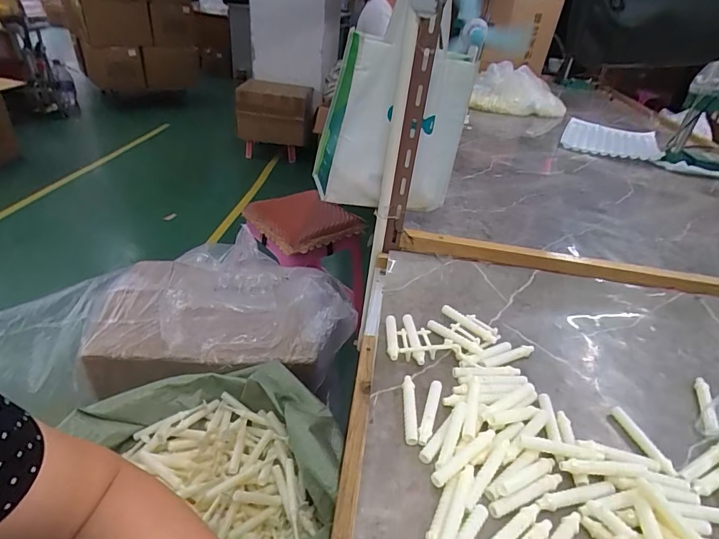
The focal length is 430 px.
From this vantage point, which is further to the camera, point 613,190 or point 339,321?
point 613,190

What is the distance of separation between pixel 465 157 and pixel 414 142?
712mm

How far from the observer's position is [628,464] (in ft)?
1.565

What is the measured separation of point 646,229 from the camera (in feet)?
3.183

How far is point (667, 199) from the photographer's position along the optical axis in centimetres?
117.8

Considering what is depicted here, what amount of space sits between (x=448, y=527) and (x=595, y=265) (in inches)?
22.09

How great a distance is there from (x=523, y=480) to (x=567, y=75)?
243.3cm

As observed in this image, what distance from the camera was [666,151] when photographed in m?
1.342

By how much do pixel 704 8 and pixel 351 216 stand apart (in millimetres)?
1021

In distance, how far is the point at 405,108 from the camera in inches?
27.16

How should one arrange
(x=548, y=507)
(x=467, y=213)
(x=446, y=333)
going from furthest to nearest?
(x=467, y=213), (x=446, y=333), (x=548, y=507)

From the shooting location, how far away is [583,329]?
2.306 ft

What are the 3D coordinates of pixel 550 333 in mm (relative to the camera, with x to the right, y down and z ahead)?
(306, 103, 683)

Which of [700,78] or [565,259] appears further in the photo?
[700,78]

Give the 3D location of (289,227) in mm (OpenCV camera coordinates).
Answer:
(-242, -146, 1481)

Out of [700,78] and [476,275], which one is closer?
[476,275]

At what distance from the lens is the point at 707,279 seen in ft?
2.496

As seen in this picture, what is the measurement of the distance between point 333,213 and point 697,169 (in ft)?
3.727

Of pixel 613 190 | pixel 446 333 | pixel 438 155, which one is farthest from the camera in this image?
pixel 613 190

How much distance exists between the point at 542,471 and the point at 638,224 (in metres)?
0.750

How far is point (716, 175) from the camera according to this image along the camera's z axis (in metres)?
1.285

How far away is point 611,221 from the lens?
0.966 m

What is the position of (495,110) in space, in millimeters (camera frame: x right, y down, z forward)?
(560, -655, 1754)
